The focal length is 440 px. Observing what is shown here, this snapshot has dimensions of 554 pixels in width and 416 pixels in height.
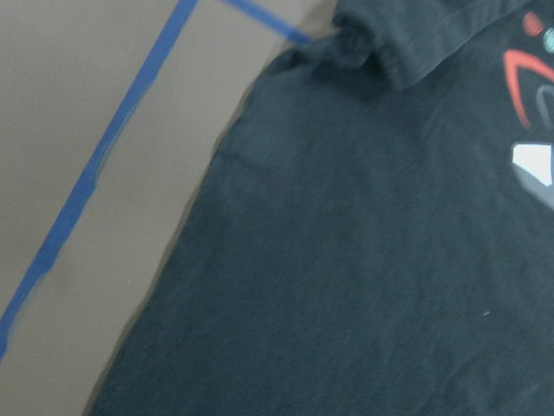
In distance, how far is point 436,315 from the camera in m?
0.309

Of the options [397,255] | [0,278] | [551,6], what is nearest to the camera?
[0,278]

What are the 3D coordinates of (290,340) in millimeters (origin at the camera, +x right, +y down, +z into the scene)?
(8, 81, 271)

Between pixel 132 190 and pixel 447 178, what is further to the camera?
pixel 447 178

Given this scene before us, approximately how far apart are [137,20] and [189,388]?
0.218 metres

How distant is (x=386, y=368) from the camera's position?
0.290 metres

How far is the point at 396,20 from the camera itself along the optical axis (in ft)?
0.963

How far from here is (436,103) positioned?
12.98 inches

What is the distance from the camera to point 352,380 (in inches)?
11.05

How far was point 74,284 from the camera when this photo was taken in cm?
23.9

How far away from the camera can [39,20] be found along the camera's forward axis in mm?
249

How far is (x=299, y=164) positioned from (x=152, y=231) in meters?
0.100

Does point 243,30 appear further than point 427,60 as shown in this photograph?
No

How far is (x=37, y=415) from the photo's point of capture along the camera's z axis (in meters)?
0.225

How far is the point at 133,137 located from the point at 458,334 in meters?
0.255

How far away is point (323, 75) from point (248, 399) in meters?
0.209

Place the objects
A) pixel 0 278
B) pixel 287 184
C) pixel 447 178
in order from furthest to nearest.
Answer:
1. pixel 447 178
2. pixel 287 184
3. pixel 0 278

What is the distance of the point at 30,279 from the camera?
23.2cm

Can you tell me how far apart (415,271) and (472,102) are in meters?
0.139

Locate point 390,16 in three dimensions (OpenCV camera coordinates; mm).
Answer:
(73, -124, 291)

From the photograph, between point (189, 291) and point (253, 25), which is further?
point (253, 25)

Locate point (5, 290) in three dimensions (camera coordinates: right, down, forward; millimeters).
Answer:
(-142, 43, 228)

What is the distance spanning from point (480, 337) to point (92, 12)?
33.4cm
